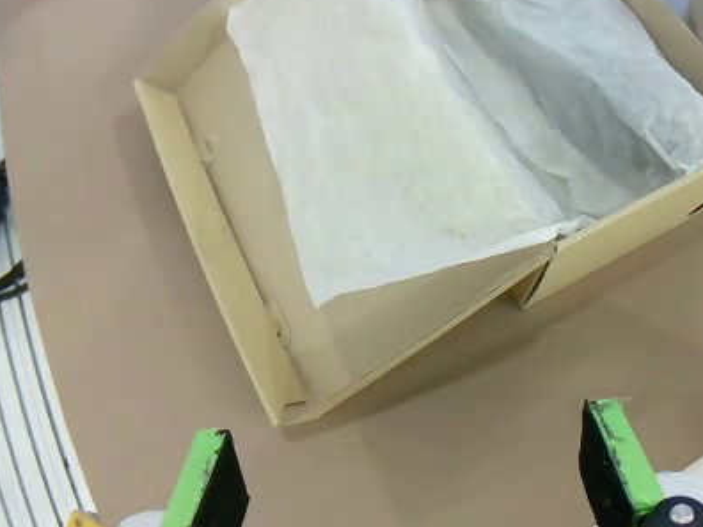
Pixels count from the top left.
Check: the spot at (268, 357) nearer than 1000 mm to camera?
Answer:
yes
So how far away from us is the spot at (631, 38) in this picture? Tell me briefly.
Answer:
539 mm.
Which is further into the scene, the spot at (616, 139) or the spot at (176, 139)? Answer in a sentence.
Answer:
It would be the spot at (176, 139).
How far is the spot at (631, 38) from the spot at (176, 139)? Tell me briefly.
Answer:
Around 478 mm, point to point.
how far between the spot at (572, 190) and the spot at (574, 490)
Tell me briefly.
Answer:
272 mm or so.
